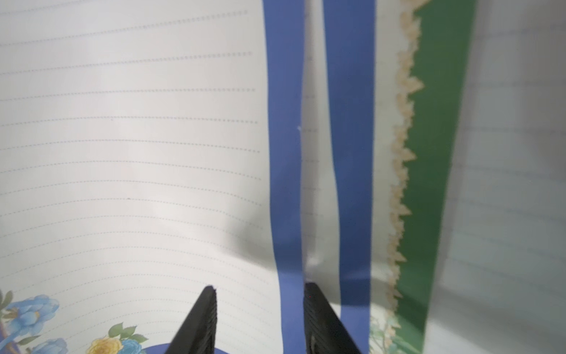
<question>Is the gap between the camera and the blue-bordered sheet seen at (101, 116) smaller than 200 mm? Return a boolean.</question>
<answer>true</answer>
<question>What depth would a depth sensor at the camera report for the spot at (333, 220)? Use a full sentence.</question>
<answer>From where the picture was taken, the spot at (333, 220) is about 86 mm away.</answer>
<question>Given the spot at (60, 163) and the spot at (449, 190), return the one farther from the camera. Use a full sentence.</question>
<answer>Of the spot at (60, 163) and the spot at (449, 190), the one farther from the camera is the spot at (60, 163).</answer>
